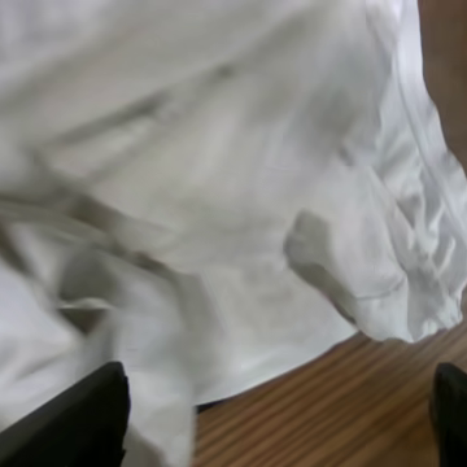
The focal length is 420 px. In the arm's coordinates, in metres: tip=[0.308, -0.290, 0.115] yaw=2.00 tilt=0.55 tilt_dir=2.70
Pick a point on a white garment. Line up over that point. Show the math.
White garment: pixel (166, 175)
Where the gripper would land: (176, 280)
Error right in the image ≈ -0.006 m
Error up in the image ≈ 0.049 m
Image right, in the arm's axes = (cos(yaw), sin(yaw)) = (cos(2.00), sin(2.00)) = (-0.416, 0.909)
Image up, in the arm's axes = (-sin(yaw), cos(yaw)) = (-0.909, -0.416)
Move = error right × image right + error up × image up = -0.006 × (-0.416, 0.909) + 0.049 × (-0.909, -0.416) = (-0.042, -0.026) m
Goal = tip + move = (0.308, -0.290) + (-0.042, -0.026) = (0.266, -0.316) m
Length of the move = √((-0.042)² + (-0.026)²) = 0.049 m
Lined up to begin with (within 0.02 m)? 0.049 ≥ 0.02, so no
